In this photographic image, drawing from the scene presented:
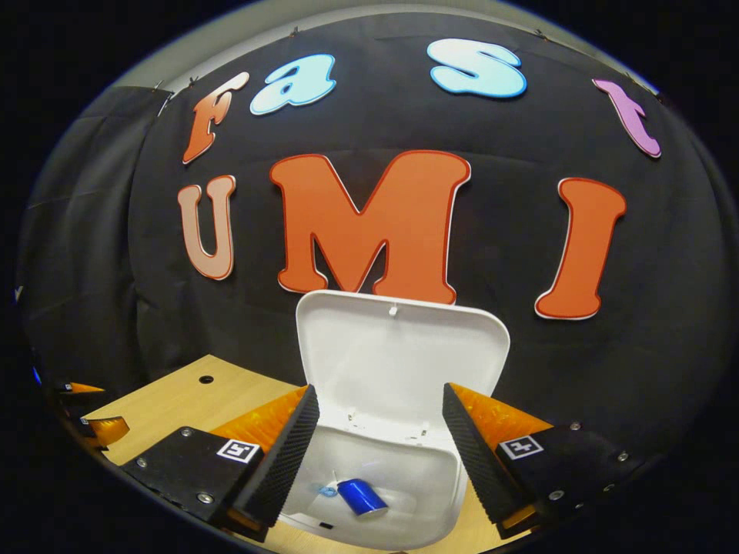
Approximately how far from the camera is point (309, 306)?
0.690 ft

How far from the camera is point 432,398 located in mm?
201

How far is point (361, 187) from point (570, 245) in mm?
364

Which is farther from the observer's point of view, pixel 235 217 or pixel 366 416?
pixel 235 217

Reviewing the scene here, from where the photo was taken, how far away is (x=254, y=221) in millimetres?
456

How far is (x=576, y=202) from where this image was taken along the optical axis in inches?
10.77

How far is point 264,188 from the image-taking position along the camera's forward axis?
0.423 m

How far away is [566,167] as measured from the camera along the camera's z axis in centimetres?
26.2

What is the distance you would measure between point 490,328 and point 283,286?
1.391 feet

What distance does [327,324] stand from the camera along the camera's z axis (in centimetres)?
21.2

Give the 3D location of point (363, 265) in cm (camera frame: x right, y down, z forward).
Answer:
(-1.0, -2.3, 41.7)

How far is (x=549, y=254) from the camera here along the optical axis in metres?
0.324

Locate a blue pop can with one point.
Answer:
(360, 496)

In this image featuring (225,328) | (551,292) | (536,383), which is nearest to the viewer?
(551,292)

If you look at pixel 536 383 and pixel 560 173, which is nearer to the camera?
pixel 560 173

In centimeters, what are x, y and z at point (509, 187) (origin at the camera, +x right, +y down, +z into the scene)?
(21.3, -15.9, 31.1)

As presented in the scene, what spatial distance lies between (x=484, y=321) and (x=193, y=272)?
2.536 ft

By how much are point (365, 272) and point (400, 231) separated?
0.101m
